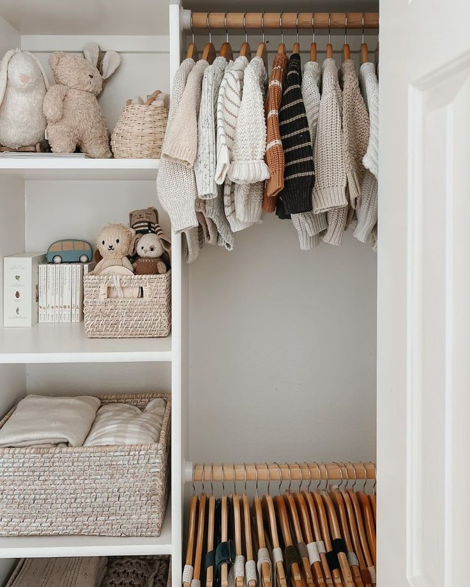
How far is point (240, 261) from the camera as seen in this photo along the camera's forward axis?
1692mm

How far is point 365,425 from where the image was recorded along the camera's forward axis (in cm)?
173

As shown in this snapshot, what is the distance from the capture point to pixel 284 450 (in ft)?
5.70

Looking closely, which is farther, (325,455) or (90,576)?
(325,455)

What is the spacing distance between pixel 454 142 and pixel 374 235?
0.70 meters

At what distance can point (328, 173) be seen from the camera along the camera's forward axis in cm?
114

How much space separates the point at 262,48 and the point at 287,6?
0.28 metres

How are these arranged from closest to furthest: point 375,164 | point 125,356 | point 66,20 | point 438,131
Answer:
point 438,131 → point 375,164 → point 125,356 → point 66,20

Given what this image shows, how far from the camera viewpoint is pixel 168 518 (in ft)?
4.52

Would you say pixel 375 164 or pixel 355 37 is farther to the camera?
pixel 355 37

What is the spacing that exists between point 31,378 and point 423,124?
1.39 meters

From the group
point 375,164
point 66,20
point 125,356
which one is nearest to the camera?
point 375,164

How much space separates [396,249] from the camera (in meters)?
0.75

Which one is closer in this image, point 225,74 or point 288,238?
point 225,74

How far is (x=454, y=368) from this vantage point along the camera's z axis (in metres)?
0.59

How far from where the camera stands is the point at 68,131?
1.40m

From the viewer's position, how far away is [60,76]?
143 cm

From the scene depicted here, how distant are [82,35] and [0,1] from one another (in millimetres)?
264

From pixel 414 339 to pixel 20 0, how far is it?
49.7 inches

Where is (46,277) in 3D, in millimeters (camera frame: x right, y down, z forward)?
(-525, -45, 1567)

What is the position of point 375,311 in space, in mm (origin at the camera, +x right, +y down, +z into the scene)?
(427, 55, 1700)

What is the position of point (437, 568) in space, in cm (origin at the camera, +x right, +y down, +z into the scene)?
(23, 31, 63)

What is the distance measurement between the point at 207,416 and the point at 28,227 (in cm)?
78
